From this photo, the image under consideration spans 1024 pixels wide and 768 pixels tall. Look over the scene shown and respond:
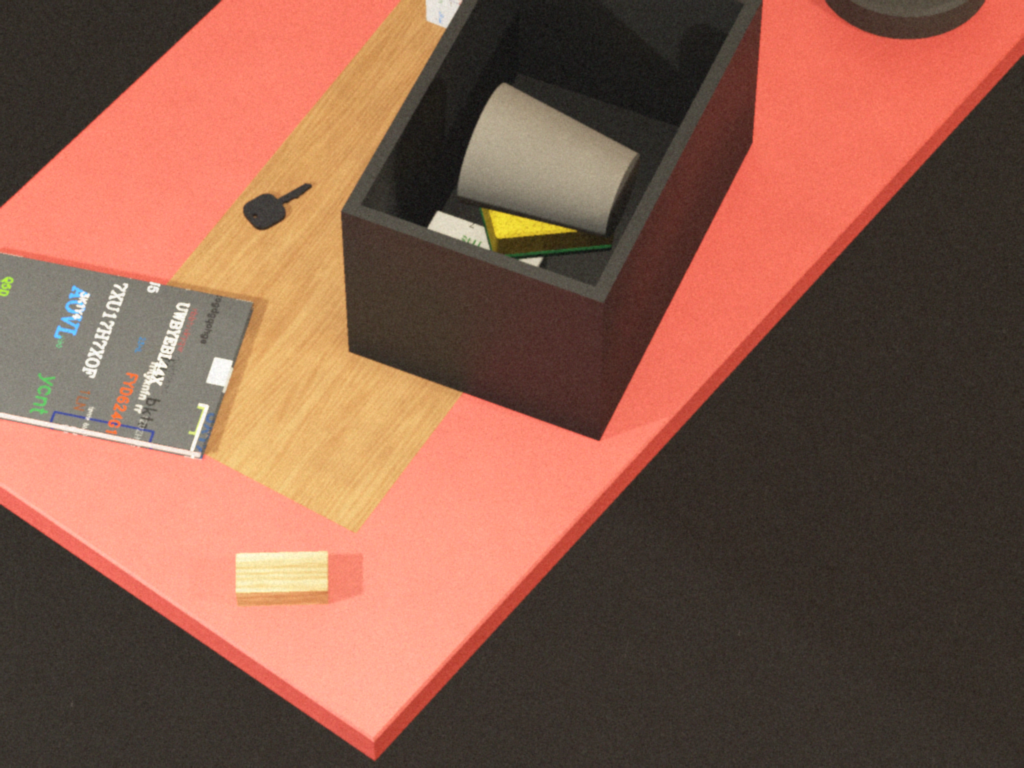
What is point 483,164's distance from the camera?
2.980m

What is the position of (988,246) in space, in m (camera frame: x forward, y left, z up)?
(3.995, -0.450, 0.130)

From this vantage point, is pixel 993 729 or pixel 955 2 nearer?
pixel 955 2

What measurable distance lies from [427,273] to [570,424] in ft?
0.545

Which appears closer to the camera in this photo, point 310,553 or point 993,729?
point 310,553

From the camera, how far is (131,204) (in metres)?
3.185

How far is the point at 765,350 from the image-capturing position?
3926 millimetres

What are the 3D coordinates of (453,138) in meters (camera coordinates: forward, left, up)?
(3.140, 0.043, 0.182)

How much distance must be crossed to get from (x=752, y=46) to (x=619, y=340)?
255mm

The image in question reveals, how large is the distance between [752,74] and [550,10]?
0.164m

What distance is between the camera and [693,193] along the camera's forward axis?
3078 mm

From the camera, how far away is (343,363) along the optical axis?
310.0cm

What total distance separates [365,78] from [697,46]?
0.909 ft

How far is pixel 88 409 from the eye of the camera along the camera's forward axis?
3065 millimetres

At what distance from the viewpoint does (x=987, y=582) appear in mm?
3779

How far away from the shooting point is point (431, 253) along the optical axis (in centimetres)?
296.1
